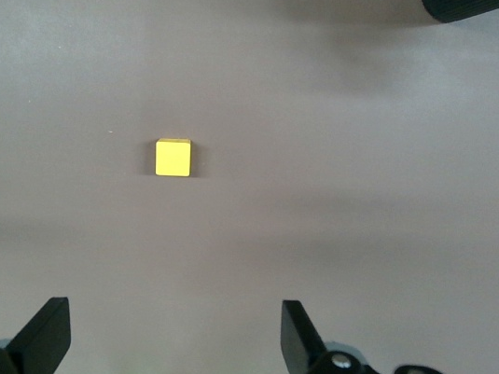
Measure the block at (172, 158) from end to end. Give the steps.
Physical size ~ 5.4 cm
Opposite edges: (172, 176), (174, 138)
Size in pixels = sqrt((174 - 172)**2 + (176 - 138)**2) = 38 px
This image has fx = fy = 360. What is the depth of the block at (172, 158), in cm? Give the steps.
Depth = focal length * physical size / size in pixels = 360 * 5.4 / 38 = 51.2 cm
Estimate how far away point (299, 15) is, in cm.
53.4
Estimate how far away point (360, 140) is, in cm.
57.5
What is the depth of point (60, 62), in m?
0.543
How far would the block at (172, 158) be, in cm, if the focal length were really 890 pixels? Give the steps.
Depth = focal length * physical size / size in pixels = 890 * 5.4 / 38 = 126.5 cm
